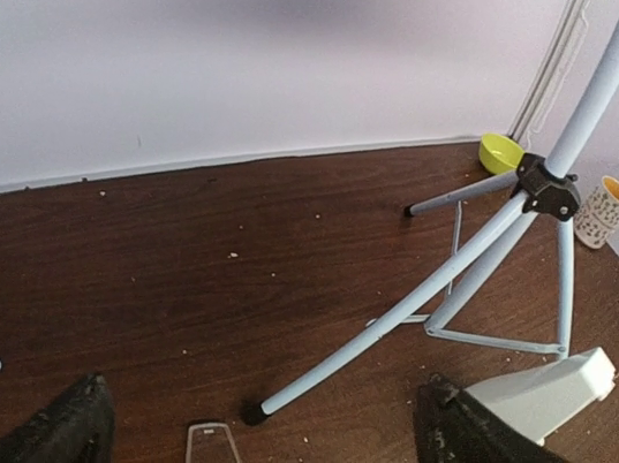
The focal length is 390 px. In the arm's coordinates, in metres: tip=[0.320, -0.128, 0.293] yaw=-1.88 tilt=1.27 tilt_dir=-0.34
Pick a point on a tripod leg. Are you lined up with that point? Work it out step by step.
Tripod leg: pixel (254, 414)
Where the gripper would land if it went straight down: below the picture
Error right in the picture ~ 0.017 m
Error up in the picture ~ 0.074 m
Picture right, in the arm's axes = (cos(yaw), sin(yaw)) = (cos(-1.88), sin(-1.88)) = (-0.304, -0.953)
Picture up, in the arm's axes = (-sin(yaw), cos(yaw)) = (0.953, -0.304)
Move = error right * picture right + error up * picture up = 0.017 * (-0.304, -0.953) + 0.074 * (0.953, -0.304) = (0.065, -0.039) m
Target = tip + move = (0.320, -0.128) + (0.065, -0.039) = (0.385, -0.167) m
Distance to move = sqrt(0.065**2 + (-0.039)**2) = 0.076 m
Lined up (within 0.02 m)? 0.076 >= 0.02, so no
